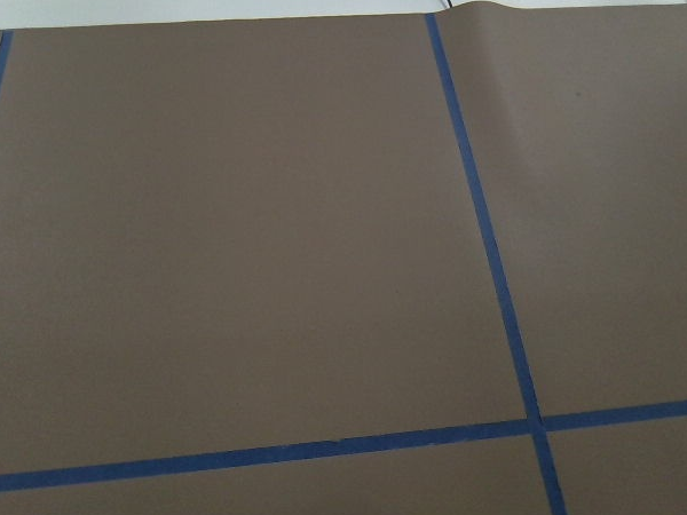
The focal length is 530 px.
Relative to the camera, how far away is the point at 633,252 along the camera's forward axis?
0.416 m

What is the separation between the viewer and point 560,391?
36.4 cm

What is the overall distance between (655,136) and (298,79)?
322mm

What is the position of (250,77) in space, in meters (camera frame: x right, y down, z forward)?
(-0.084, -0.162, 0.480)

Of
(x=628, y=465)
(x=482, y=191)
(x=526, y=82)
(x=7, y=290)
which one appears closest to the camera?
(x=628, y=465)

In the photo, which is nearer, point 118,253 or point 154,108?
point 118,253

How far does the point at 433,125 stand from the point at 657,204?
0.196 metres

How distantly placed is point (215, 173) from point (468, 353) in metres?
0.242

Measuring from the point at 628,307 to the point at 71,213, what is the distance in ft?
1.399

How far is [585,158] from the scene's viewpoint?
456 mm

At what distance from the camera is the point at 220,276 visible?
39.2 centimetres

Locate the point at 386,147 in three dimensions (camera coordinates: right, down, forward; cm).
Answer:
(3.6, -9.4, 45.2)

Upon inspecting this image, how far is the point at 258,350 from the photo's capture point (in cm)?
36.8

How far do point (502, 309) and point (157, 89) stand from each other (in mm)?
345

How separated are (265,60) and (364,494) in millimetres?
376

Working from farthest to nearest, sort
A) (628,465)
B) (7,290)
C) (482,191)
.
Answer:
(482,191) → (7,290) → (628,465)

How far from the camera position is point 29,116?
450 millimetres

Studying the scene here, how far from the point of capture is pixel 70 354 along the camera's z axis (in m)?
0.361

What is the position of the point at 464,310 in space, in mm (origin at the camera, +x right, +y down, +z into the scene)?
(88, 39, 388)

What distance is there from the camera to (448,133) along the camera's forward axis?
1.514ft

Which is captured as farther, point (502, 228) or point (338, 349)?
point (502, 228)

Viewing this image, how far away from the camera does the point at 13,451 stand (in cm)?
33.1

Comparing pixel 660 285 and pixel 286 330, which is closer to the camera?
pixel 286 330
